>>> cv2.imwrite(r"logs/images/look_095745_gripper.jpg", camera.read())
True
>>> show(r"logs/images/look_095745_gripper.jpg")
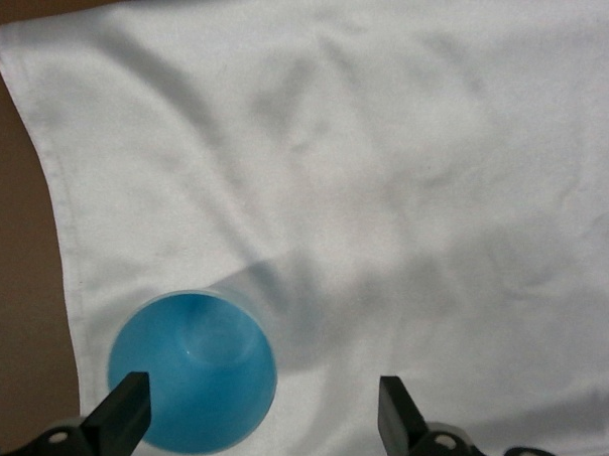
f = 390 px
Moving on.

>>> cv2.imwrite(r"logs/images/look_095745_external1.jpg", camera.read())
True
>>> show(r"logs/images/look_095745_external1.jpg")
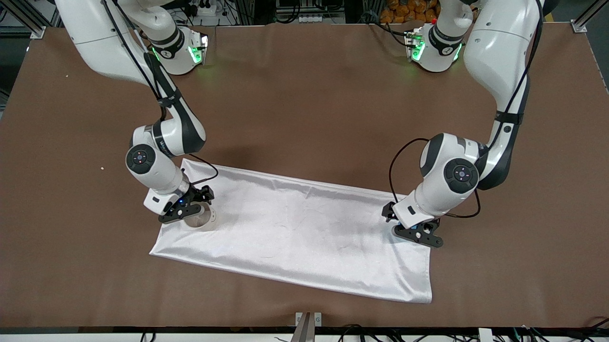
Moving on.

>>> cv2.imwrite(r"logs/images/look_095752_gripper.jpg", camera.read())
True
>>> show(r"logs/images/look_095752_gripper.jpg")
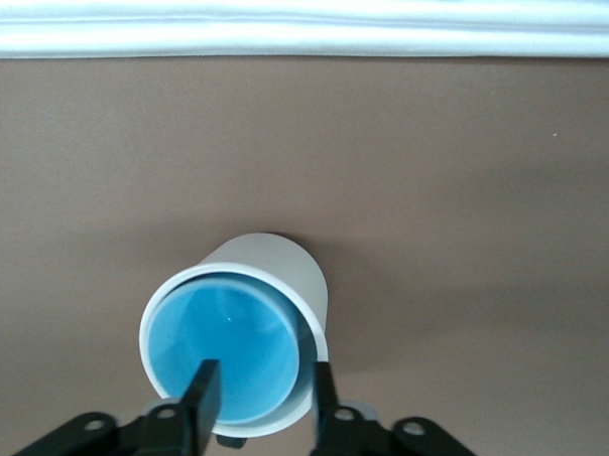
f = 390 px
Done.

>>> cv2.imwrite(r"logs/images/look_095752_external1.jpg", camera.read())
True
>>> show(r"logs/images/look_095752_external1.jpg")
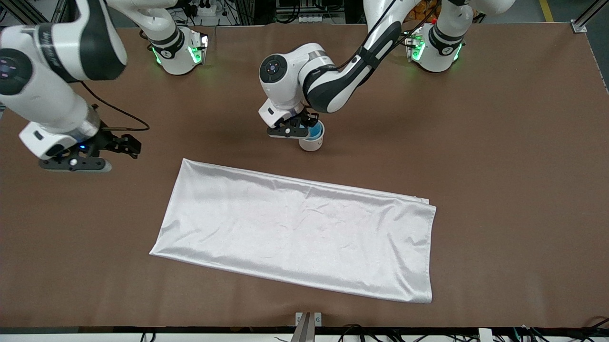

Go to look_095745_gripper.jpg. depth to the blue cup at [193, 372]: 246 mm
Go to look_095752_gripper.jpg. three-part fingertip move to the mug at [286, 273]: Right by 9 mm, then up by 47 mm, then forward by 24 mm
